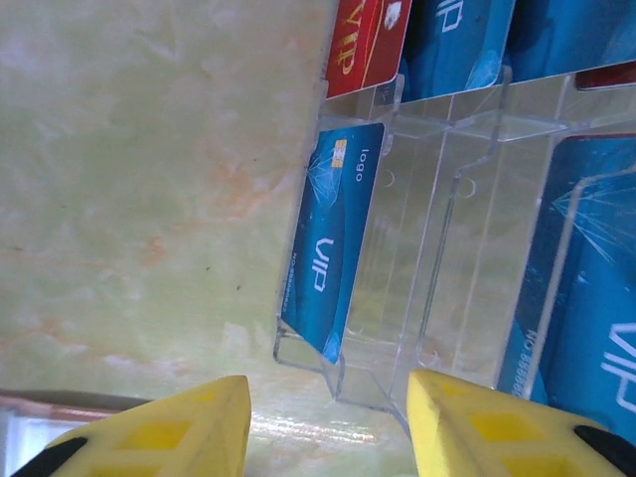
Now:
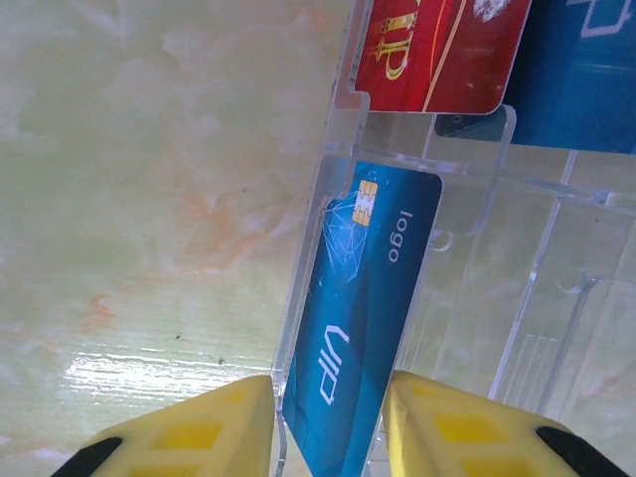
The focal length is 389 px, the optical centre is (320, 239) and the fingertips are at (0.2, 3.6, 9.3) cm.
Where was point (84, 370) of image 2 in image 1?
[143, 293]
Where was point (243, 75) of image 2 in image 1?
[254, 82]
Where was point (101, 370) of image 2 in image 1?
[155, 293]
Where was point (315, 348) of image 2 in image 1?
[309, 259]
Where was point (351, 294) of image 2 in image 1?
[333, 212]
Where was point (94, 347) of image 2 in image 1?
[150, 276]
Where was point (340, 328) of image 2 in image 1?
[326, 238]
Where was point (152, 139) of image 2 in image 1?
[194, 127]
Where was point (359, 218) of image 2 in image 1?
[336, 164]
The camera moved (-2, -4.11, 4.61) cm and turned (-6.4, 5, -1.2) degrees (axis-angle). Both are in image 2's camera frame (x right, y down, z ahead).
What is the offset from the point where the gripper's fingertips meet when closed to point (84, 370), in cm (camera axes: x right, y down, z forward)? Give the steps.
Same point in image 1: (143, 293)
Lens distortion: small
With the camera's turn undone = (143, 293) rotated by (6.4, -5, 1.2) degrees = (101, 246)
Shift in y = 246 − 370 = -124 px
Pixels from centre = 246 − 239 = 7 px
Depth = (focal length × move down − pixels from centre × move ahead) ÷ shift = (389 × (-4.11) − 7 × 4.61) ÷ (-124) = (-1598.79 − 32.27) ÷ (-124) = -1631.06 ÷ (-124) = 13.2 cm
Right of the camera ≈ -8.2 cm
Down from the camera ≈ 4.5 cm
From the fingertips = (right, down, depth) − fingertips = (-8.2, 4.5, 13.2) − (0.2, 3.6, 9.3) = (-8.4, 0.9, 3.9) cm
Is that point where the fingertips would close? no
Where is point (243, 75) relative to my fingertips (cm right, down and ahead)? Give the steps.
Same point in image 1: (254, 82)
Lens distortion: small
With the camera's turn undone = (254, 82) rotated by (6.4, -5, 1.2) degrees = (218, 23)
Shift in y = 23 − 75 = -52 px
Pixels from centre = 23 − 239 = -216 px
Depth = (focal length × move down − pixels from centre × move ahead) ÷ shift = (389 × (-4.11) − (-216) × 4.61) ÷ (-52) = (-1598.79 − (-995.76)) ÷ (-52) = -603.03 ÷ (-52) = 11.6 cm
Right of the camera = (x − centre x) × depth ÷ focal length = (243 − 320) × 11.6 ÷ 389 = -2.3 cm
Down from the camera = (y − centre y) × depth ÷ focal length = (75 − 239) × 11.6 ÷ 389 = -4.9 cm
From the fingertips = (right, down, depth) − fingertips = (-2.3, -4.9, 11.6) − (0.2, 3.6, 9.3) = (-2.5, -8.5, 2.3) cm
Is that point where the fingertips would close? no
